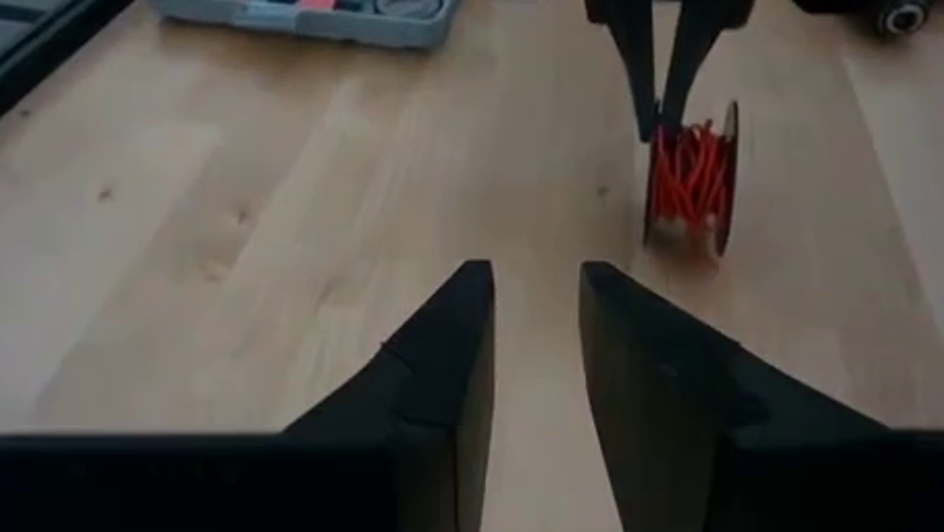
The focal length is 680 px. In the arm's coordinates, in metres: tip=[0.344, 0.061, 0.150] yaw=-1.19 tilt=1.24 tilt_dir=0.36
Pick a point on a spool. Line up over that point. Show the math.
Spool: at (694, 182)
Where the gripper would land: below the image
Gap right in the image ≈ 0.085 m
Gap up in the image ≈ 0.139 m
Image right, in the arm's axes = (cos(yaw), sin(yaw)) = (cos(-1.19), sin(-1.19)) = (0.372, -0.928)
Image up, in the arm's axes = (-sin(yaw), cos(yaw)) = (0.928, 0.372)
Move = gap right × image right + gap up × image up = 0.085 × (0.372, -0.928) + 0.139 × (0.928, 0.372) = (0.161, -0.027) m
Target = tip + move = (0.344, 0.061) + (0.161, -0.027) = (0.505, 0.034) m
Distance to move = √(0.161² + (-0.027)²) = 0.163 m
Lined up before moving (within 0.02 m)? 0.163 ≥ 0.02, so no
